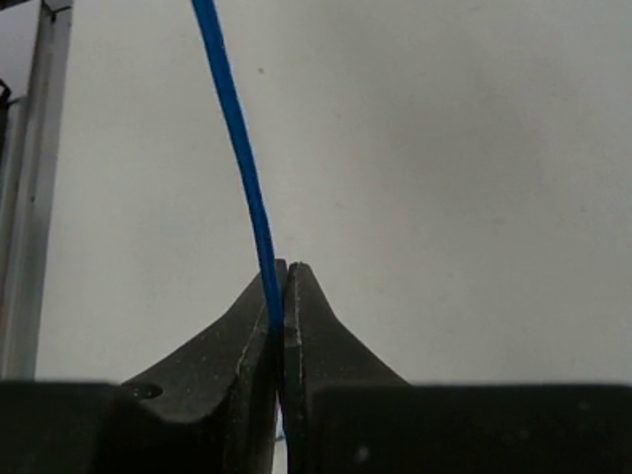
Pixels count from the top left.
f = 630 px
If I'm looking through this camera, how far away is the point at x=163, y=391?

roughly 2.9 in

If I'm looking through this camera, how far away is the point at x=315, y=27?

roughly 23.9 in

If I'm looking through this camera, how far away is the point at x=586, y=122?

roughly 18.5 in

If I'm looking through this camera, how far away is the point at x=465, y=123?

roughly 19.5 in

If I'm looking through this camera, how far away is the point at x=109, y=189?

roughly 21.4 in

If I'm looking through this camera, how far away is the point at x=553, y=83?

roughly 19.6 in

